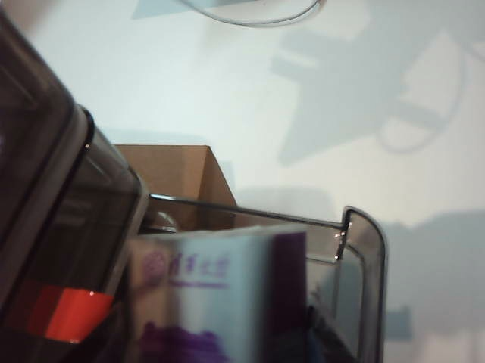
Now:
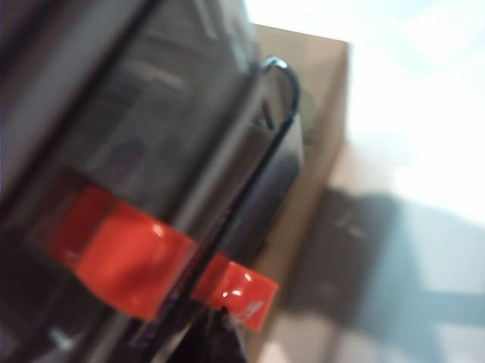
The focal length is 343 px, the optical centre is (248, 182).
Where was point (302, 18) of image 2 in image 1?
[170, 123]
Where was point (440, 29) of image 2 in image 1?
[269, 112]
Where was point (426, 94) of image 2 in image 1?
[271, 159]
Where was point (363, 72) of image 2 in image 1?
[225, 154]
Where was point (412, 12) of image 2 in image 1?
[248, 104]
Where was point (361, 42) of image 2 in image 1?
[218, 133]
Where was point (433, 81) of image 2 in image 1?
[273, 149]
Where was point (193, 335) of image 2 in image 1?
on the gripper
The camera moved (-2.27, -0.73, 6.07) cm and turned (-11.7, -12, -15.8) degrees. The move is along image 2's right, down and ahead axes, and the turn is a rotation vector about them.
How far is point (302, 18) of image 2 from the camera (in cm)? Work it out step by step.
Match in image 1: (170, 123)
Lens distortion: small
With the camera's turn undone = (170, 123) rotated by (11.7, 12, 15.8) degrees = (270, 40)
Parallax in x = 270 - 302 = -32 px
Pixels from centre = 270 - 248 = 22 px
Depth = (focal length × move right - pixels from centre × move ahead) / parallax = (343 × (-2.27) - 22 × 6.07) / (-32) = (-778.61 - 133.54) / (-32) = -912.15 / (-32) = 28.5 cm
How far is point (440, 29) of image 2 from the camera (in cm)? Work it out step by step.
Match in image 1: (269, 112)
Lens distortion: small
With the camera's turn undone = (269, 112) rotated by (11.7, 12, 15.8) degrees = (377, 51)
Parallax in x = 377 - 440 = -63 px
Pixels from centre = 377 - 248 = 129 px
Depth = (focal length × move right - pixels from centre × move ahead) / parallax = (343 × (-2.27) - 129 × 6.07) / (-63) = (-778.61 - 783.03) / (-63) = -1561.64 / (-63) = 24.8 cm
